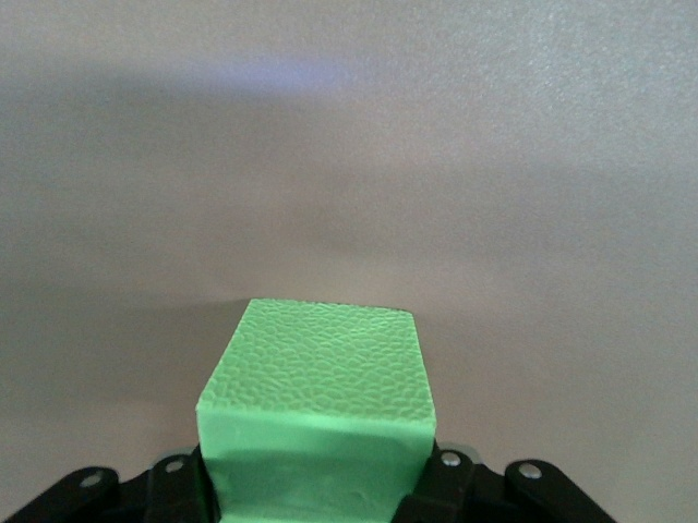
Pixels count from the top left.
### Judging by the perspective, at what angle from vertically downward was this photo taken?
22 deg

